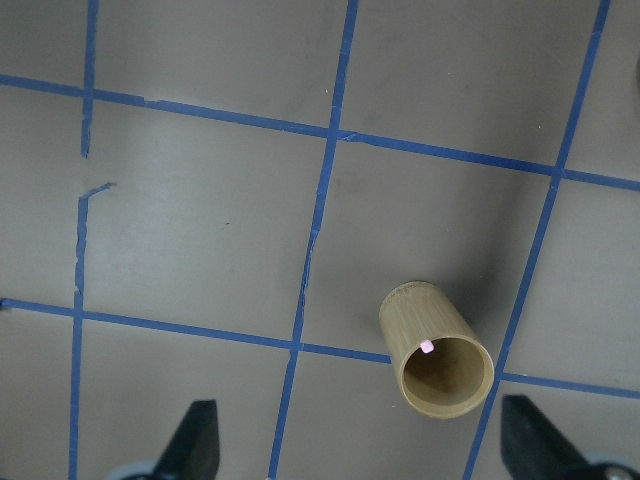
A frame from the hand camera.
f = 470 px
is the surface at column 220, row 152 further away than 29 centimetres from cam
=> Yes.
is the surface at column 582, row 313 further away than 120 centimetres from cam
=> No.
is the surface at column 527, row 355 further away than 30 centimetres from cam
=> Yes.
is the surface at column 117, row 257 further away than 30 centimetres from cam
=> Yes.
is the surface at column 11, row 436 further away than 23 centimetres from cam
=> Yes.
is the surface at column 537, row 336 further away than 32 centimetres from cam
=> Yes.
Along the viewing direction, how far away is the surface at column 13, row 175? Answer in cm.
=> The surface at column 13, row 175 sits about 47.9 centimetres away.
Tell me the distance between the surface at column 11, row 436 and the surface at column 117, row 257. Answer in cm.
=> 27.4 centimetres
